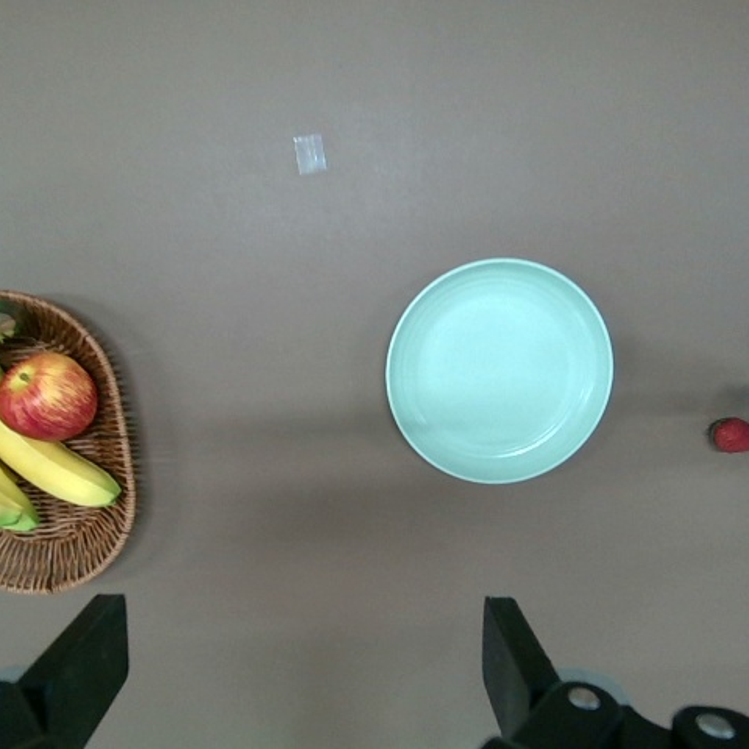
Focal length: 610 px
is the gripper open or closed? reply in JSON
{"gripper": "open"}
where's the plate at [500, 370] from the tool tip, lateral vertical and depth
Right by 5.9 in, up by 1.5 in, forward by 15.1 in.
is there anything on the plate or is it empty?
The plate is empty.
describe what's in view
A gripper's two black fingers are over a grey surface with an empty light turquoise plate, a wicker basket holding an apple and bananas at the left, a small red fruit at the right edge and a small pale piece of what looks like tape.
